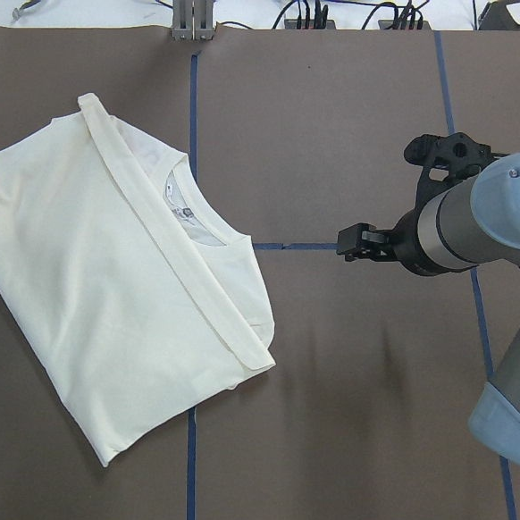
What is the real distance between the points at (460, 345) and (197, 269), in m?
0.37
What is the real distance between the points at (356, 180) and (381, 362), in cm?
28.5
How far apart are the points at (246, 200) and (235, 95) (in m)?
0.19
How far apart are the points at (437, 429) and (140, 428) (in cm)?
38.2
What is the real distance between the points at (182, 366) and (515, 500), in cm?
45.0
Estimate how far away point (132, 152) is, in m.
0.94
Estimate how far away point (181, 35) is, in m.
1.01
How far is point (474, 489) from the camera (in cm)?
78.5
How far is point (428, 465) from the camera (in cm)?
79.2
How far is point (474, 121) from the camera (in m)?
0.98
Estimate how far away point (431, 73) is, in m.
1.02
